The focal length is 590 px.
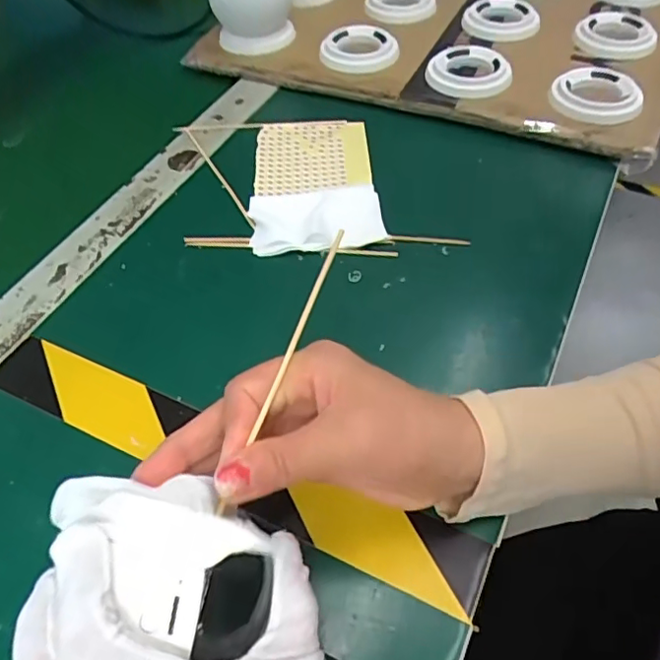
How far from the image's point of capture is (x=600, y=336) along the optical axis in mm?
1706

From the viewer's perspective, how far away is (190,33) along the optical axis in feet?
2.037

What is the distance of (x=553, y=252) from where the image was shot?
0.508 m

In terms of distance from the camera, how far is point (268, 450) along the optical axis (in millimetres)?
222

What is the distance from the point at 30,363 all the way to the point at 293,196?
0.213 metres

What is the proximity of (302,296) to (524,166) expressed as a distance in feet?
0.715

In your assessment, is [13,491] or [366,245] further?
[366,245]

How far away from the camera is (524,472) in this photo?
0.256 metres

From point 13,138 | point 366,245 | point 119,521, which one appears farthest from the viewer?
point 13,138

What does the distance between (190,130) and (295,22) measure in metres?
0.192

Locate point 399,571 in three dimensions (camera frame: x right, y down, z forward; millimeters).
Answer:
(32, 113, 276)

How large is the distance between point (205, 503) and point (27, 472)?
0.488ft

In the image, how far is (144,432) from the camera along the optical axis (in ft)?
1.063

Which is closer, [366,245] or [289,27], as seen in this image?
[366,245]

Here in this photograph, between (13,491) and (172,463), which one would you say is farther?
(13,491)

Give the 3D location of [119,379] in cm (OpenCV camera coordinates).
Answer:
(-12.3, 2.9, 34.6)

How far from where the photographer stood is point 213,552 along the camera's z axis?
0.650 feet

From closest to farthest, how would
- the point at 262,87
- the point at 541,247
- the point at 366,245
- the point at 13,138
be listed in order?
the point at 366,245 < the point at 541,247 < the point at 262,87 < the point at 13,138

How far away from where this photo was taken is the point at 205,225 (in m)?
0.433

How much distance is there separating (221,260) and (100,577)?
0.257 meters

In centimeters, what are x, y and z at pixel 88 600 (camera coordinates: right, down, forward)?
(-7.6, 8.4, 18.5)

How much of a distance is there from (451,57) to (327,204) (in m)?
0.244

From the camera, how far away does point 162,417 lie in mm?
332
